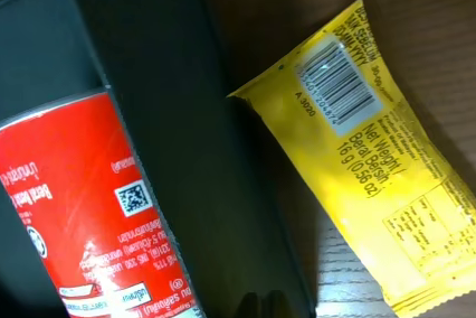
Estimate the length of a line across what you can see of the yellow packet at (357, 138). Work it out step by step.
Real size ≈ 11.3 cm
Edges: (295, 48), (463, 293)
Apparent size = sqrt((463 - 295)^2 + (293 - 48)^2) = 297 px
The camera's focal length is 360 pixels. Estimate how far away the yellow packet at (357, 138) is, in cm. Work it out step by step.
Depth = focal length * real size / apparent size = 360 * 11.3 / 297 = 13.7 cm
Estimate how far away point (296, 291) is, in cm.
15.4
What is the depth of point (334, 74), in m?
0.12
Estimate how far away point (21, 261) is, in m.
0.19
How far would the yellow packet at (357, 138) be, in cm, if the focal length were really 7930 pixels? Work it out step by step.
Depth = focal length * real size / apparent size = 7930 * 11.3 / 297 = 301.7 cm
